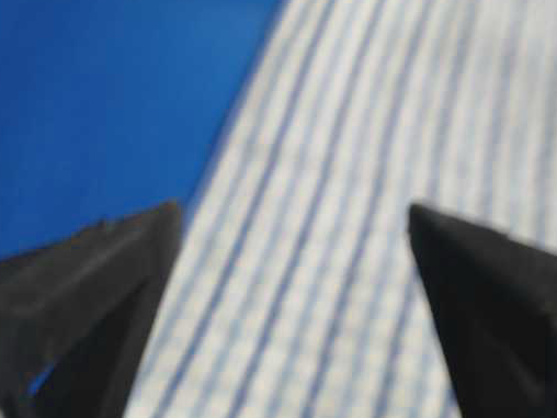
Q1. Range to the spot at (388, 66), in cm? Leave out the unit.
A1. 38.3

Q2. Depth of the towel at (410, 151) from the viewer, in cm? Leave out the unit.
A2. 35.2

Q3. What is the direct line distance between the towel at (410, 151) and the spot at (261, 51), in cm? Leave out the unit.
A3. 10.3

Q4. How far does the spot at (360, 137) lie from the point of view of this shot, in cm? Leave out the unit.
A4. 35.6

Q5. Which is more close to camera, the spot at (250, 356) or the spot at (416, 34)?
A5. spot at (250, 356)

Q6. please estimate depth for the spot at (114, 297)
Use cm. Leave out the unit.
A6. 12.2

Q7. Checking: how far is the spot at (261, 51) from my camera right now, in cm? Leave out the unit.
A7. 38.7

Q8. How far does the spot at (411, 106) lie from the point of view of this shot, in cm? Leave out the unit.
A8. 36.8

